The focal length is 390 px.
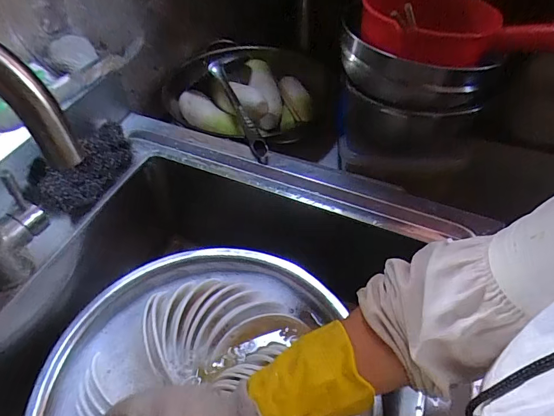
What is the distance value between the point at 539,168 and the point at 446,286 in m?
0.754

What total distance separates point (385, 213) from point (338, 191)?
8.0 centimetres

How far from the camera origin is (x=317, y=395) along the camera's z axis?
0.331 m

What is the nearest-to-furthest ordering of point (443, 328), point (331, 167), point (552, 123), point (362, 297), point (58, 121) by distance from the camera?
point (58, 121) → point (443, 328) → point (362, 297) → point (331, 167) → point (552, 123)

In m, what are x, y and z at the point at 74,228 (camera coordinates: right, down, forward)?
(-0.305, 0.031, 0.588)

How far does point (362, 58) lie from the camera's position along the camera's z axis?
22.29 inches

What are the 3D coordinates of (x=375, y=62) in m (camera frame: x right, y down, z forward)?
(0.135, -0.200, 0.539)

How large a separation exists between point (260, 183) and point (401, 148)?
238 millimetres

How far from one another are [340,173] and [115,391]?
465 mm

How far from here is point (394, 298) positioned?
0.331 metres

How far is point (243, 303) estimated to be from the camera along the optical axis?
2.057ft

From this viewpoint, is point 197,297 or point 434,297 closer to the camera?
point 434,297

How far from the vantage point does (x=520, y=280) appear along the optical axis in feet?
0.866

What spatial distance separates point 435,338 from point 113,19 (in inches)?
24.25

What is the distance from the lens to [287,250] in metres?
0.653

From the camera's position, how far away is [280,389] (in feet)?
1.109

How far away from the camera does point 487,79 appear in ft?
1.757

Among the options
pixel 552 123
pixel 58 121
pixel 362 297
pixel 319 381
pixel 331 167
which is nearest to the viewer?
pixel 58 121

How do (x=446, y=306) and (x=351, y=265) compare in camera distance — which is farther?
(x=351, y=265)

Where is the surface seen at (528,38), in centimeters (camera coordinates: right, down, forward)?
(35.7, -24.0, 55.6)

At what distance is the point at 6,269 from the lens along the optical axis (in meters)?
0.491

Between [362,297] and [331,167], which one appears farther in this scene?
[331,167]

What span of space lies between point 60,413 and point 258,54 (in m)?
0.817
